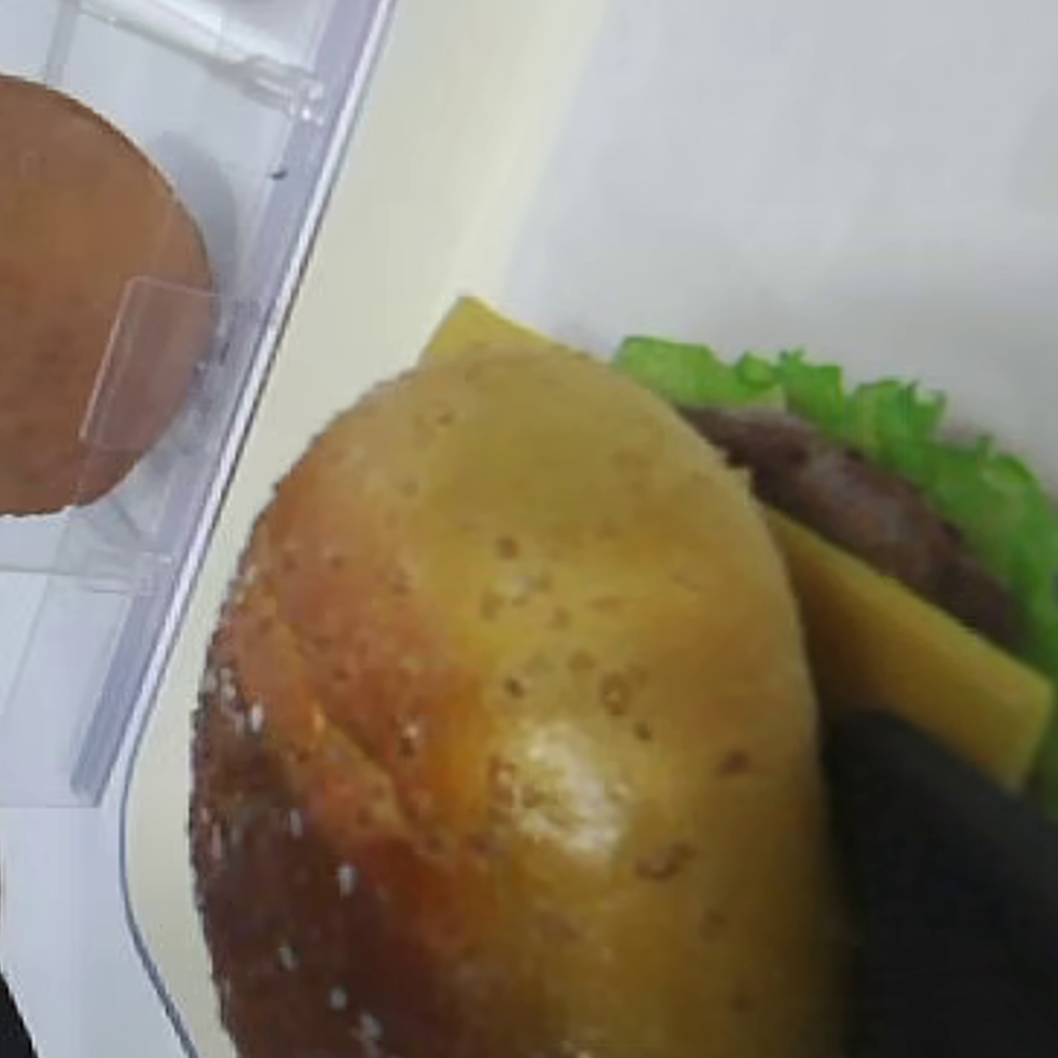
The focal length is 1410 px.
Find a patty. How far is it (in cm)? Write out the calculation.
Location: (821, 483)
Opposite edges: (696, 406), (1016, 602)
Apparent size = sqrt((1016 - 696)^2 + (602 - 406)^2) = 375 px
True size ≈ 3.6 cm
Depth = focal length * true size / apparent size = 1410 * 3.6 / 375 = 13.5 cm
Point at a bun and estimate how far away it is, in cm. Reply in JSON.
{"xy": [513, 861], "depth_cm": 10.0}
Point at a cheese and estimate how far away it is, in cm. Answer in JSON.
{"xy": [893, 652], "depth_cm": 12.0}
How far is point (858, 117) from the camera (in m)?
0.19
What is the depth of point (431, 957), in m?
0.10
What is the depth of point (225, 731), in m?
0.13
